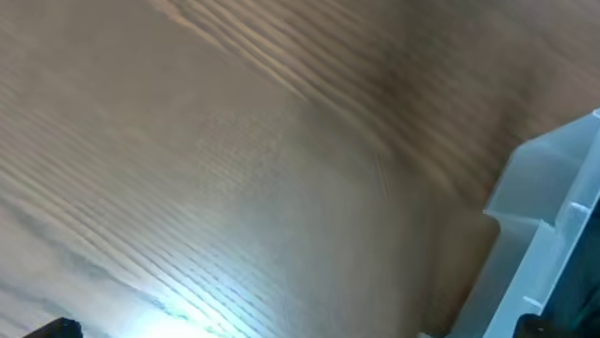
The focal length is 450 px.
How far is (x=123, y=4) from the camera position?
343mm

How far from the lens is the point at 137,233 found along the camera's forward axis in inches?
13.04

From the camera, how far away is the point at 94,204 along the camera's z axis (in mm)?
331

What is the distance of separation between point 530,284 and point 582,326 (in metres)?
0.19

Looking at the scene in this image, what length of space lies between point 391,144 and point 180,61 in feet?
0.57

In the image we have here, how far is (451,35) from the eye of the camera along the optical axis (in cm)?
35.6

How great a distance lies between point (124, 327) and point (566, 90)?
38.7 cm

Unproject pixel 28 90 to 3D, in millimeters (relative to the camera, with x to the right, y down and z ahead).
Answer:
(-207, -60, 334)

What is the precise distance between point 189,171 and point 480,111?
22.9 centimetres

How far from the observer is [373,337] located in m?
0.34

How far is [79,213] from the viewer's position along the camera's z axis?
12.99 inches

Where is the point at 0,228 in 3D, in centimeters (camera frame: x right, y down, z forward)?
(-22.5, 4.5, 32.6)

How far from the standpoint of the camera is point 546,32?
0.36 meters

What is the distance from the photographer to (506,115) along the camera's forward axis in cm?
35.4

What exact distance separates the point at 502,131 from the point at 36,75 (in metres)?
0.36

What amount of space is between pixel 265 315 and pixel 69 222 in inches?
6.41

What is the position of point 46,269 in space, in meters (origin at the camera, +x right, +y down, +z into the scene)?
(-0.190, 0.075, 0.326)

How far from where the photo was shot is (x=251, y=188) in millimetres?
339
